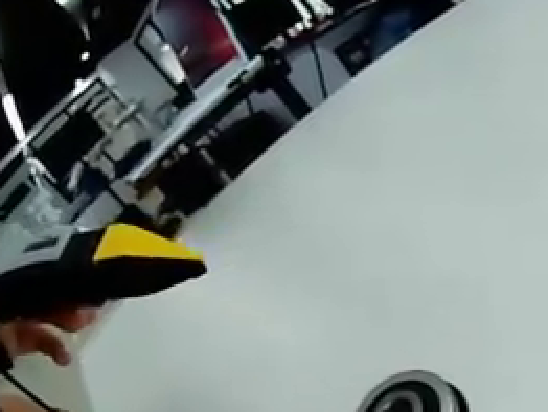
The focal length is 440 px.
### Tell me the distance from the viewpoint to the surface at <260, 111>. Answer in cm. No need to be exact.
About 245 cm

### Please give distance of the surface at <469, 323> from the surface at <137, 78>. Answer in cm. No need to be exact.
About 495 cm

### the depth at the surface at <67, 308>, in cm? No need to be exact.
About 21 cm

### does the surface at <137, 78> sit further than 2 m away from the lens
Yes

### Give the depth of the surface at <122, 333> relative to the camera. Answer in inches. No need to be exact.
About 18 in

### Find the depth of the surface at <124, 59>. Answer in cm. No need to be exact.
About 455 cm

